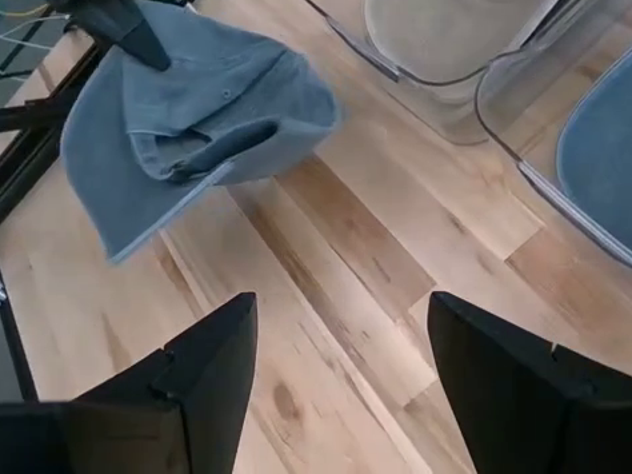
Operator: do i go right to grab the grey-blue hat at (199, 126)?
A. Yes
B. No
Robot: B
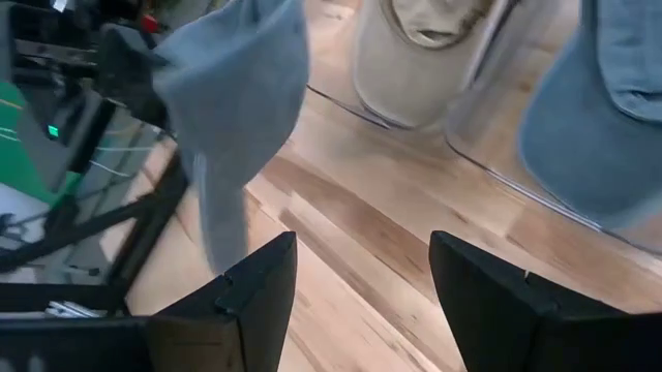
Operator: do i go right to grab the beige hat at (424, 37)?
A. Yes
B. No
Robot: A
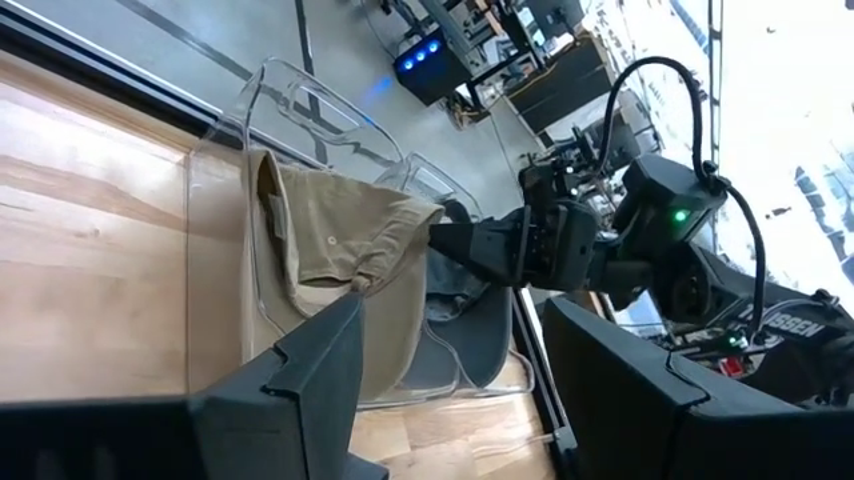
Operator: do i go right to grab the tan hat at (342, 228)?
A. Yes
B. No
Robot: B
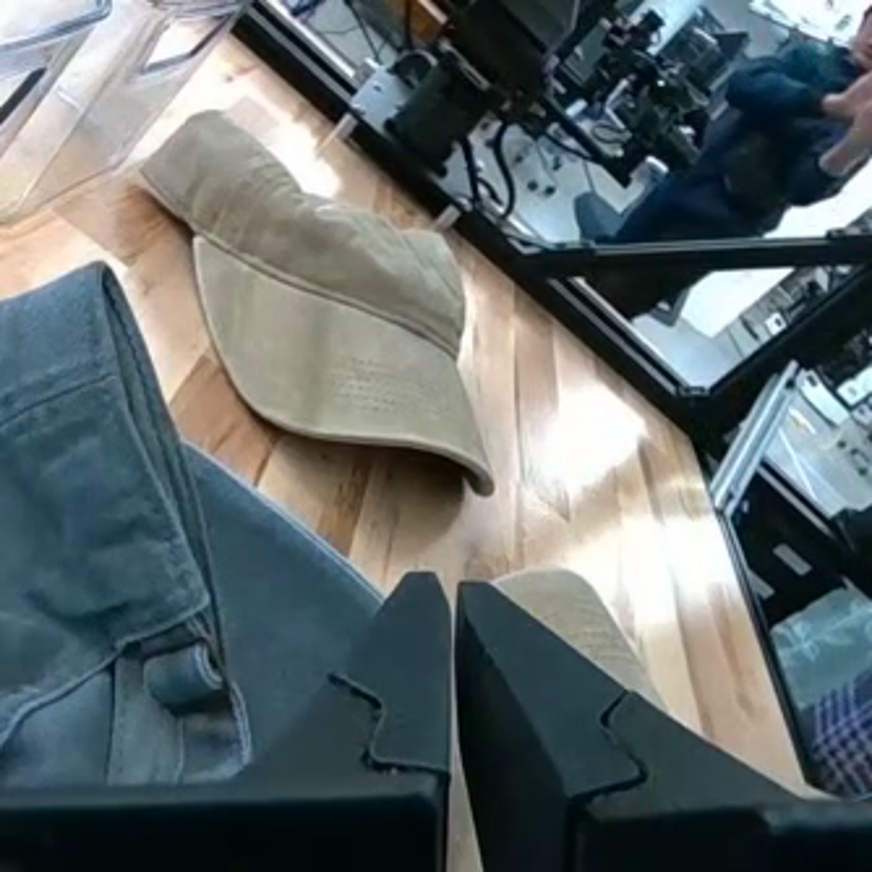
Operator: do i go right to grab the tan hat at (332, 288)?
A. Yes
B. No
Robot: B
